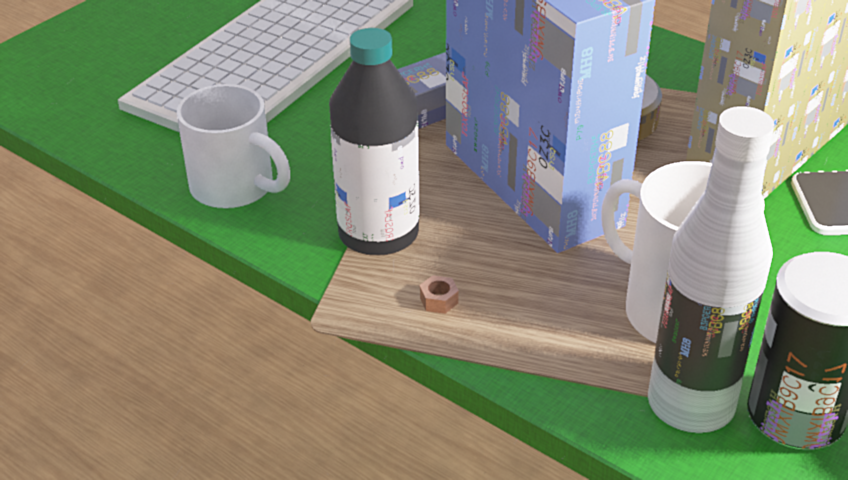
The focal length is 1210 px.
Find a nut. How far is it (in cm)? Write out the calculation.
Pixel: (439, 288)
Edges: (420, 292), (457, 297)
Apparent size = √((457 - 420)² + (297 - 292)²) = 37 px
Real size ≈ 2.8 cm
Distance = focal length · real size / apparent size = 1210 · 2.8 / 37 = 91.6 cm
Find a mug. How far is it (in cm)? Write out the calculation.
Pixel: (229, 153)
Edges: (216, 85), (246, 204)
Apparent size = √((246 - 216)² + (204 - 85)²) = 123 px
Real size ≈ 10.3 cm
Distance = focal length · real size / apparent size = 1210 · 10.3 / 123 = 101.3 cm
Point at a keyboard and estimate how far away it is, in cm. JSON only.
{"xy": [264, 54], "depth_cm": 115.4}
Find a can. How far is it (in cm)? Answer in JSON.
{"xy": [804, 355], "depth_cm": 74.5}
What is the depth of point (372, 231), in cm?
93.5
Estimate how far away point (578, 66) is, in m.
0.843
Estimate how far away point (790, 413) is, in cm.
77.9
